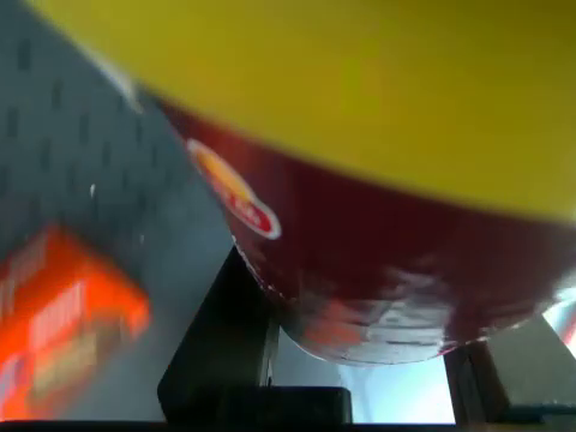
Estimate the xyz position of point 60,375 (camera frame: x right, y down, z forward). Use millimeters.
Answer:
(-136, 96, 244)

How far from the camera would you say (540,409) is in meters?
0.062

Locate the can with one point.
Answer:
[394, 251]

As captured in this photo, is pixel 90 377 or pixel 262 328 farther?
pixel 90 377

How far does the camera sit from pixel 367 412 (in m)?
0.261

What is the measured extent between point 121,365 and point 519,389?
28.6 centimetres

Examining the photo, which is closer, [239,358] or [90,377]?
[239,358]

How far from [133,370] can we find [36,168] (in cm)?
15.1

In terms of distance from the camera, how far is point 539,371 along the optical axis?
0.067 meters

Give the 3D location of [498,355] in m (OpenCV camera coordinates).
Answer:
(0.040, 0.027, 0.071)

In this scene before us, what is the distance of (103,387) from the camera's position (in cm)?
28.1

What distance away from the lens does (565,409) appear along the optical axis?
6.2cm

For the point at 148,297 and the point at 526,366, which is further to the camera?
the point at 148,297

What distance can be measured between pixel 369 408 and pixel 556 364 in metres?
0.220

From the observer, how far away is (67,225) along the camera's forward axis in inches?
10.90

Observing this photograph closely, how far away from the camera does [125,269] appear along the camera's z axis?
0.327 meters

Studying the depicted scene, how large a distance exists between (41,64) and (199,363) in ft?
0.629

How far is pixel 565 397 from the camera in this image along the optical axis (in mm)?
63
